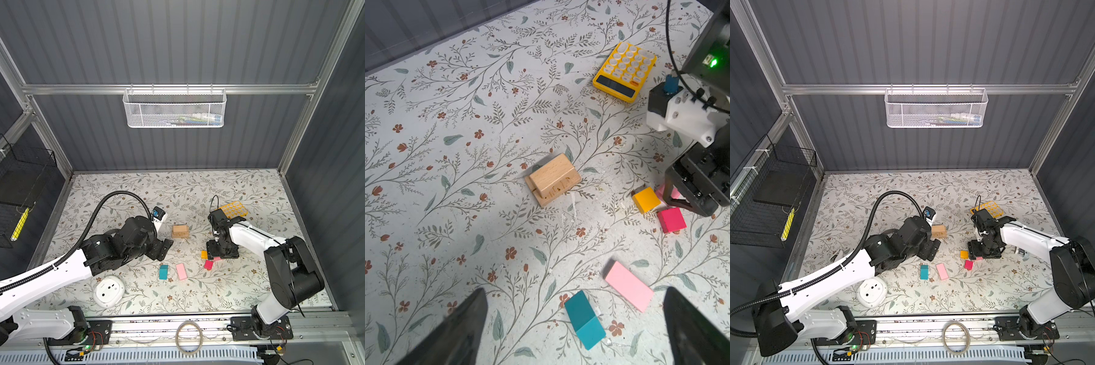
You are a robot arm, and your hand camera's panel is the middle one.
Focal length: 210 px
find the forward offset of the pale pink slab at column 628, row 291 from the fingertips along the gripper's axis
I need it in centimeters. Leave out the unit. 11.8
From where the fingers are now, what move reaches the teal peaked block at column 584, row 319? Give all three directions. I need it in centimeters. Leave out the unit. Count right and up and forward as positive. [1.3, -16.1, 9.0]
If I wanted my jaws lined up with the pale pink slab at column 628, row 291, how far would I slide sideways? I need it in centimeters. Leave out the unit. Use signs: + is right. 7.2
